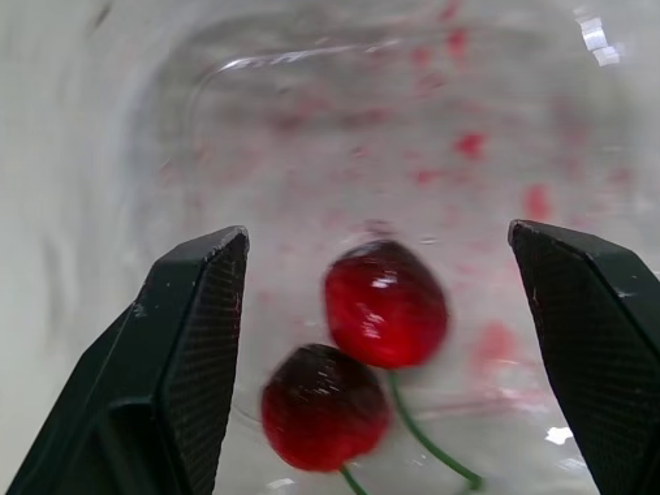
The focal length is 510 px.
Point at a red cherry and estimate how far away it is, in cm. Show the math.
Pixel: (326, 416)
Edges: (278, 367), (364, 452)
Span in the image = √((364 − 278)² + (452 − 367)²) = 121 px
True span ≈ 2.8 cm
Distance = focal length × true span / span in the image = 510 × 2.8 / 121 = 11.8 cm
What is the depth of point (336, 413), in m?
0.114
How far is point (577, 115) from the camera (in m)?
0.131
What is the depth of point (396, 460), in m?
0.129
